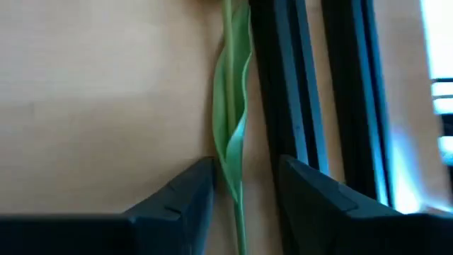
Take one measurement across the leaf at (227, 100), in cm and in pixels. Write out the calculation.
Real size ≈ 1.4 cm
Edge pixels: (213, 99), (246, 102)
Apparent size = √((246 - 213)² + (102 - 99)²) = 33 px
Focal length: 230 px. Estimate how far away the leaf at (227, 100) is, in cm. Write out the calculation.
Distance = focal length · real size / apparent size = 230 · 1.4 / 33 = 9.8 cm
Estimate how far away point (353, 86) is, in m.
0.13
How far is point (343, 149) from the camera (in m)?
0.14
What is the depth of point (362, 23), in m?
0.13
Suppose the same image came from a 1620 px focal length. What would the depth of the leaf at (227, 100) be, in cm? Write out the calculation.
Distance = focal length · real size / apparent size = 1620 · 1.4 / 33 = 68.7 cm
